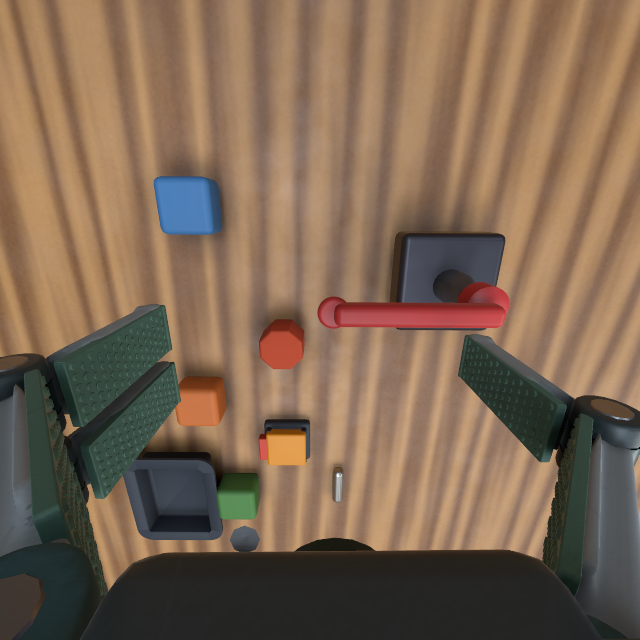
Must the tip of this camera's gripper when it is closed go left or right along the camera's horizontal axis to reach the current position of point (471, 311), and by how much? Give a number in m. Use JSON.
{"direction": "right", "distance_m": 0.114}

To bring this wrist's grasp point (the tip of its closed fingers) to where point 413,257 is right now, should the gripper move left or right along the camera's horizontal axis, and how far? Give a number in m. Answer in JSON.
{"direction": "right", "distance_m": 0.100}

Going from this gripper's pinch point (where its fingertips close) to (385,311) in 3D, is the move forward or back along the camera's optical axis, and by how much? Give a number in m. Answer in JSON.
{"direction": "forward", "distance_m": 0.052}

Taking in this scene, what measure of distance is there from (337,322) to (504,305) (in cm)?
14.1

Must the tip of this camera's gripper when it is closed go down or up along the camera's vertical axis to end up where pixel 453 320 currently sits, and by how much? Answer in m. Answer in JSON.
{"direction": "up", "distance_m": 0.020}

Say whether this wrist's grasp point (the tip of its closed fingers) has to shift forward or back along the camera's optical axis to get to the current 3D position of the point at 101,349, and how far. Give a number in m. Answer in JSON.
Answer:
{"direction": "back", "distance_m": 0.058}

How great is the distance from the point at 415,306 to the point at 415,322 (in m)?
0.012

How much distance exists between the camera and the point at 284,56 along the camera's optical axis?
1.048ft

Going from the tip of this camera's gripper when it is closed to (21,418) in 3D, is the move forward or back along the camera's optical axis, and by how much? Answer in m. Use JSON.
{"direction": "back", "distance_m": 0.102}

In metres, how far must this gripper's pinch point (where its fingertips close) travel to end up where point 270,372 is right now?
0.284

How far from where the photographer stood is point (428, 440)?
484 millimetres

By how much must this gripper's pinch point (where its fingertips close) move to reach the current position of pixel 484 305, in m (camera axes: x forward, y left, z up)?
(0.055, -0.125, 0.031)

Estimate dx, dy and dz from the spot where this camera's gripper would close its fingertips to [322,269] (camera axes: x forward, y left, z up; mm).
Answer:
(219, -4, 86)

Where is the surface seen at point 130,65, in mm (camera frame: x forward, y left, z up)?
(322, 201, 269)

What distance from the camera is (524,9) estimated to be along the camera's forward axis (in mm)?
306

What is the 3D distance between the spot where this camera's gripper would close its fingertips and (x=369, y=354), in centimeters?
27.1

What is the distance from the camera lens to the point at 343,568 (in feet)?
0.067

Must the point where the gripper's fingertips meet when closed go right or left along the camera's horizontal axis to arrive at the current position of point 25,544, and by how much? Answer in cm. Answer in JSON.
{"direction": "left", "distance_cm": 4.8}

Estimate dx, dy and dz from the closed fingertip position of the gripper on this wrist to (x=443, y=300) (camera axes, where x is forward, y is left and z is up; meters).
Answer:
(0.138, -0.128, 0.040)

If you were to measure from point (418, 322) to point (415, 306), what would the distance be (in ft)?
0.040
